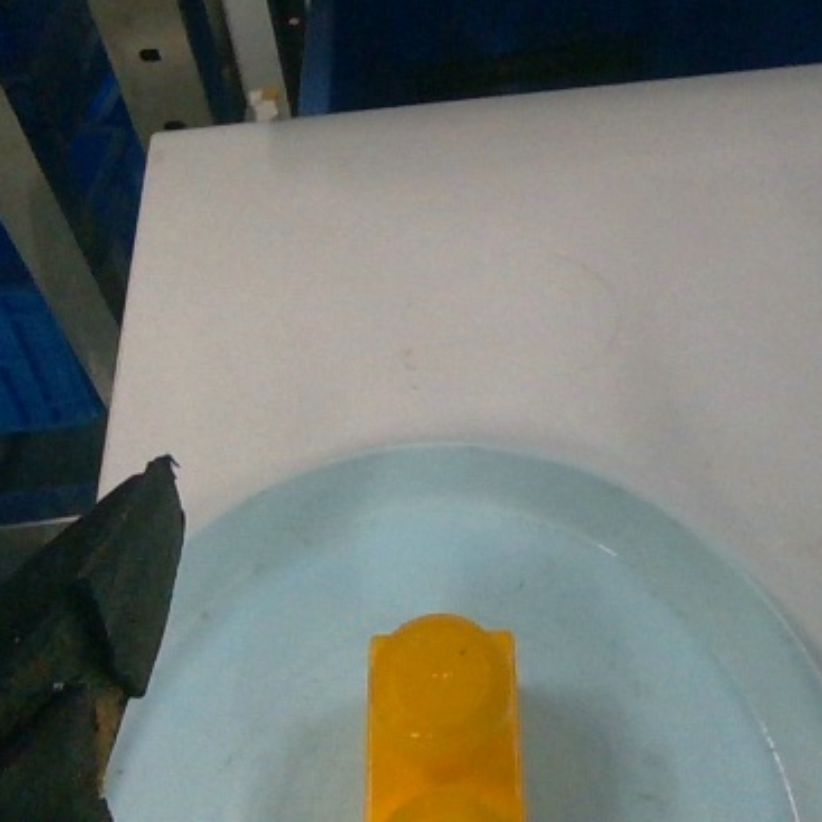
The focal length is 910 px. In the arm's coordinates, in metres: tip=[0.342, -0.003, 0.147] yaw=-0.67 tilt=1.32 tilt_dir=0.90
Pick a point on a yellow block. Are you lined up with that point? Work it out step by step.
Yellow block: pixel (444, 729)
Where the gripper would land, going straight down: (538, 786)
Gap right in the image: about -0.017 m
Gap up in the image: about 0.007 m
Image right, in the arm's axes = (cos(yaw), sin(yaw)) = (cos(-0.67), sin(-0.67)) = (0.784, -0.621)
Image up, in the arm's axes = (-sin(yaw), cos(yaw)) = (0.621, 0.784)
Move = gap right * image right + gap up * image up = -0.017 * (0.784, -0.621) + 0.007 * (0.621, 0.784) = (-0.009, 0.016) m
Goal = tip + move = (0.342, -0.003) + (-0.009, 0.016) = (0.333, 0.013) m
Distance to move = sqrt((-0.009)^2 + 0.016^2) = 0.018 m
Lined up (within 0.02 m)? 0.018 < 0.02, so yes
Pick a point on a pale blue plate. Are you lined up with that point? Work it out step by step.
Pale blue plate: pixel (715, 565)
Where the gripper would land, going straight down: (538, 786)
Gap right in the image: about 0.049 m
Gap up in the image: about 0.061 m
Image right, in the arm's axes = (cos(yaw), sin(yaw)) = (cos(-0.67), sin(-0.67)) = (0.784, -0.621)
Image up, in the arm's axes = (-sin(yaw), cos(yaw)) = (0.621, 0.784)
Move = gap right * image right + gap up * image up = 0.049 * (0.784, -0.621) + 0.061 * (0.621, 0.784) = (0.076, 0.017) m
Goal = tip + move = (0.342, -0.003) + (0.076, 0.017) = (0.418, 0.014) m
Distance to move = sqrt(0.076^2 + 0.017^2) = 0.078 m
Lined up (within 0.02 m)? 0.078 >= 0.02, so no
